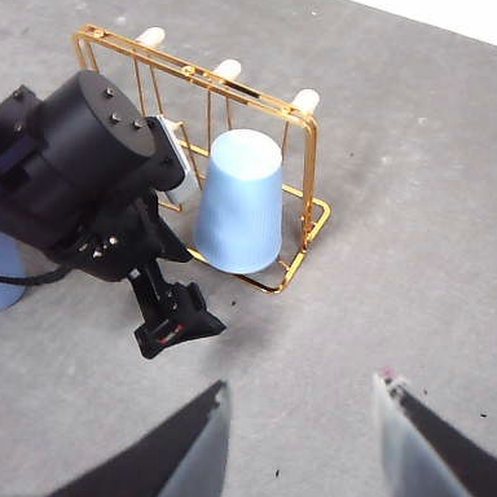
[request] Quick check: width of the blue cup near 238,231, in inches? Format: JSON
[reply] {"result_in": 2.6}
